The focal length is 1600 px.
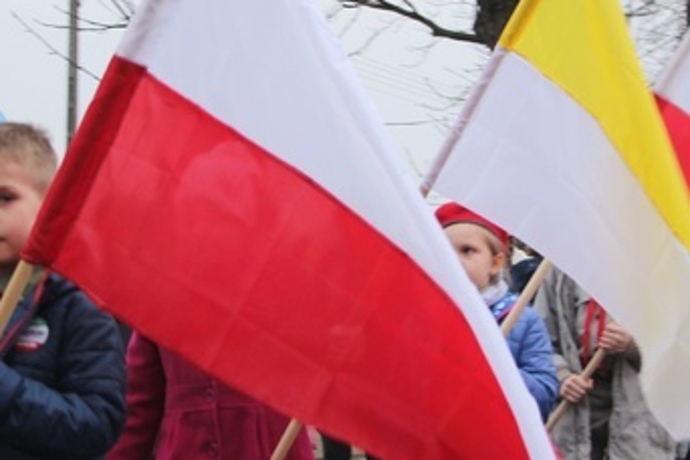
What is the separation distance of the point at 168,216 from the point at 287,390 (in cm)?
47

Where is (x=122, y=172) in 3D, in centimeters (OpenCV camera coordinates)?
(-49, -13, 354)

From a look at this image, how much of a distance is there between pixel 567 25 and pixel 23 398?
2138mm

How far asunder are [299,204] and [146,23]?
537mm

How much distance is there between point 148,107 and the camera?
359 centimetres

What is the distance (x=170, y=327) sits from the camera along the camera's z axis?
347 cm

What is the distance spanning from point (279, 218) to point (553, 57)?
1.46 meters

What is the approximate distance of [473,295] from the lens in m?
3.63

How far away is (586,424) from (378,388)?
2507mm

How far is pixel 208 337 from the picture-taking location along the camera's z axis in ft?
11.5

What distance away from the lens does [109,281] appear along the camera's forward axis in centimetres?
347

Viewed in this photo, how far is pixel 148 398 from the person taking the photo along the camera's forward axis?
4.29 meters

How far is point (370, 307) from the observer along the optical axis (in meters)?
3.58

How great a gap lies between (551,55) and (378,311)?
1.46 metres

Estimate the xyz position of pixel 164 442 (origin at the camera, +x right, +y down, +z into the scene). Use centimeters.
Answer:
(-47, 55, 413)

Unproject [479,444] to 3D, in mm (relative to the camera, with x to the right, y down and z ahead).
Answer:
(295, 472, 3517)

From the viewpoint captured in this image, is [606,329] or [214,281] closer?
[214,281]

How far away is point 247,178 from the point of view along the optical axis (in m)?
3.61

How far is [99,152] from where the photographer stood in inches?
139

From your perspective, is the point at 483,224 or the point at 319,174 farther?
the point at 483,224
